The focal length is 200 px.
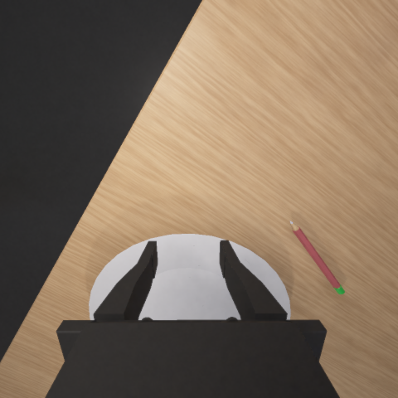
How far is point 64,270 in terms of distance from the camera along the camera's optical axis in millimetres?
226

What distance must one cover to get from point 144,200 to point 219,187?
79mm

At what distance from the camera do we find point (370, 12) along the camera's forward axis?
162 mm

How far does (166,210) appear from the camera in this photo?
207 millimetres

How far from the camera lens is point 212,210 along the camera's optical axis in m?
0.209

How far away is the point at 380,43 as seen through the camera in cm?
16.9

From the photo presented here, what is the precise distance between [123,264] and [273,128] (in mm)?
203

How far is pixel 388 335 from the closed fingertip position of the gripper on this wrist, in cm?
31.2

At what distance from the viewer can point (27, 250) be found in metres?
1.232

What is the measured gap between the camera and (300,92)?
0.177m

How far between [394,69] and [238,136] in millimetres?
132

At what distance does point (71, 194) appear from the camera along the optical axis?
112.2 centimetres

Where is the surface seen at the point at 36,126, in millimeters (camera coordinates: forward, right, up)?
(991, -884, 391)

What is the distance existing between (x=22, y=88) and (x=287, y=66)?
1.316 metres

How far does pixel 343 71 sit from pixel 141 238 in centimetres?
24.1

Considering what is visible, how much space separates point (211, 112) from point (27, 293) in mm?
1902

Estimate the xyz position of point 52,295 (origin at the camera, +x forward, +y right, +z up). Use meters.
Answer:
(0.238, -0.189, -0.124)

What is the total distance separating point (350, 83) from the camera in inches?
6.97

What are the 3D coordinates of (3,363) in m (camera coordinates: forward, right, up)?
(0.276, -0.300, -0.251)
